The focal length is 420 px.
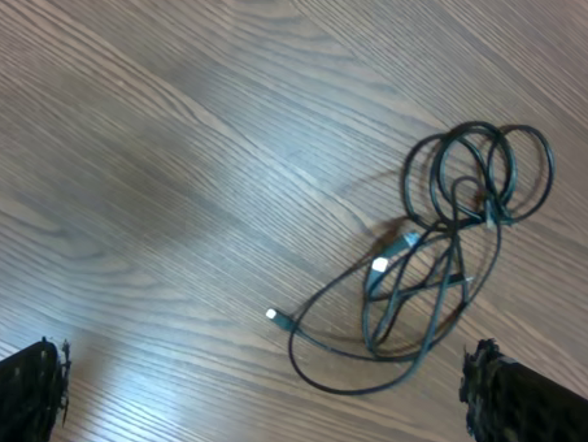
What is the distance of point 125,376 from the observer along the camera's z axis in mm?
407

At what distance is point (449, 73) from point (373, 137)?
103mm

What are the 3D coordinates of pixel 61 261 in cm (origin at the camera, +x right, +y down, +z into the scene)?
(-21.5, 3.8, 37.7)

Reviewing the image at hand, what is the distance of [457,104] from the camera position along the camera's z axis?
0.440 meters

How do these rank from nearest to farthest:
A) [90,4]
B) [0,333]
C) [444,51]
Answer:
[90,4] < [0,333] < [444,51]

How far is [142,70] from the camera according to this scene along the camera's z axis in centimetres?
36.7

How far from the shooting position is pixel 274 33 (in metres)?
0.388

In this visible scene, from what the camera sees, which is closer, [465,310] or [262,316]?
[262,316]

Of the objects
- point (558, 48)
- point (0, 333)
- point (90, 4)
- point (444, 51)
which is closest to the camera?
point (90, 4)

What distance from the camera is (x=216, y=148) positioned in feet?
1.287

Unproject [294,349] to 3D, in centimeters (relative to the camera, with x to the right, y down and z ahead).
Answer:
(-0.1, 13.3, 44.2)

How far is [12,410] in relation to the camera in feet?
0.249

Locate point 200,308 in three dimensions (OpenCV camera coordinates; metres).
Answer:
(-0.093, 0.087, 0.413)

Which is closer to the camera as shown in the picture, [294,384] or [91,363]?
[91,363]

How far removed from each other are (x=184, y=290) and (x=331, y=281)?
0.148 meters

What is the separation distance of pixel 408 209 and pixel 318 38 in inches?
7.56

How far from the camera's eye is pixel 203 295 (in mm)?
412

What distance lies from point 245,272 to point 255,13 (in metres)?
0.243

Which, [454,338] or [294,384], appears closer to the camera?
[294,384]

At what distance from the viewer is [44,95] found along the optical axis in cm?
35.2

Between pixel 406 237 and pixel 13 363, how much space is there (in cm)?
40.5

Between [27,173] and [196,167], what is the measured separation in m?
0.148

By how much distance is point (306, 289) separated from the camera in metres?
0.435
